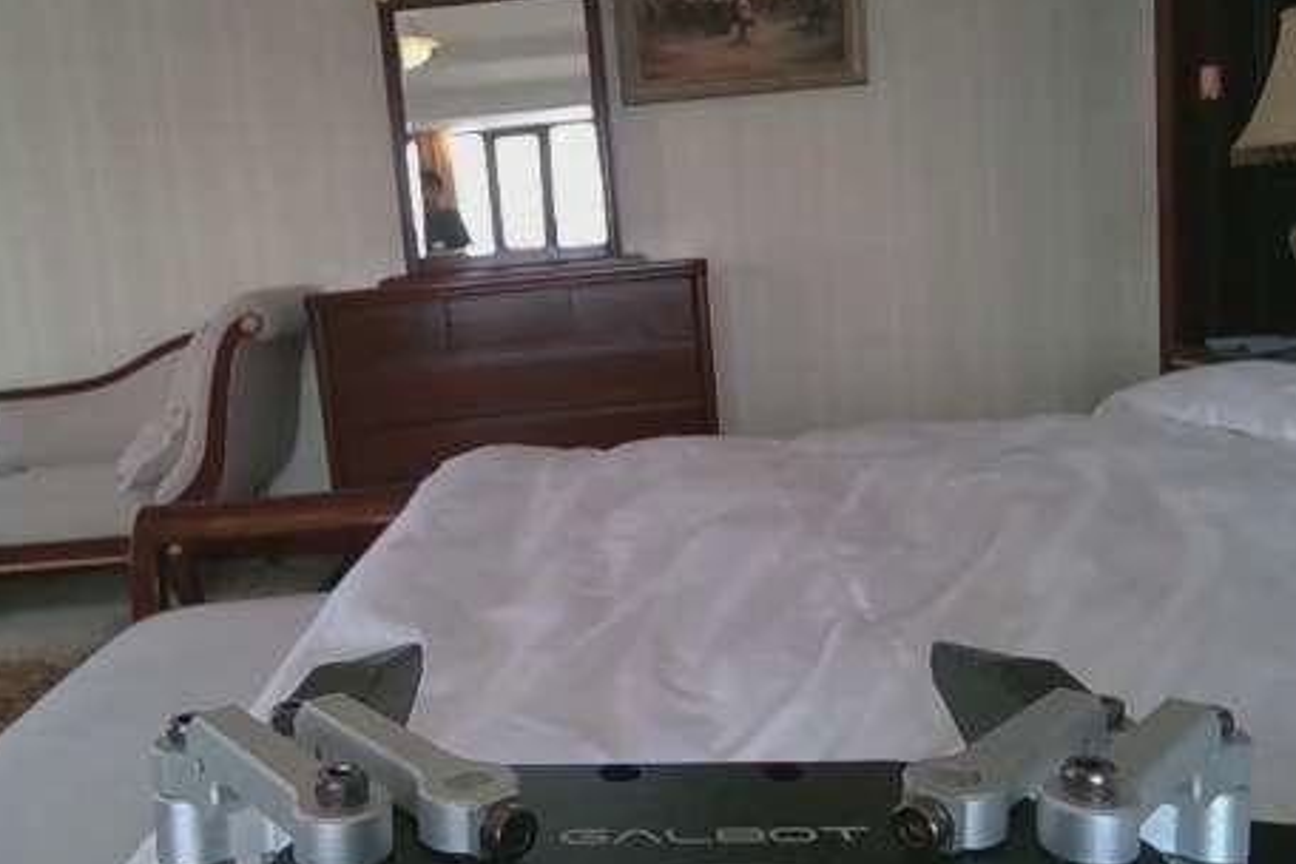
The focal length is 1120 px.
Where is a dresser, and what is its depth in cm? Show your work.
Position in the image: (586, 353)
Endpoints: (319, 388), (708, 345)
Size in pixels = sqrt((708 - 319)^2 + (388 - 345)^2) = 391 px
Physical size: about 114.6 cm
Depth = focal length * physical size / size in pixels = 1120 * 114.6 / 391 = 328.3 cm
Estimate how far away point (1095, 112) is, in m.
3.685
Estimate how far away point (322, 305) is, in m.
3.245
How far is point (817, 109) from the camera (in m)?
3.663
